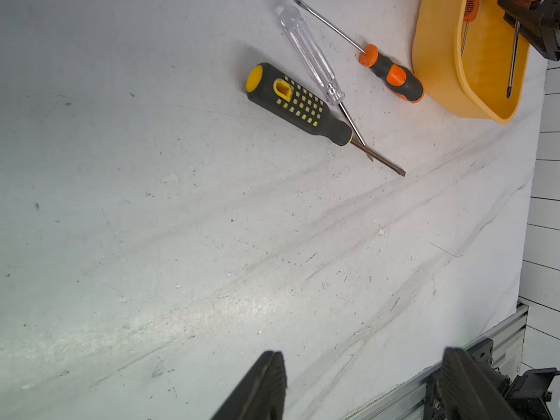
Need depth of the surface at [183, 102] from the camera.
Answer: 8.1 inches
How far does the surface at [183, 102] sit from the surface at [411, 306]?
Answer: 13.1 inches
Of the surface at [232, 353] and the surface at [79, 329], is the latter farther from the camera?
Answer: no
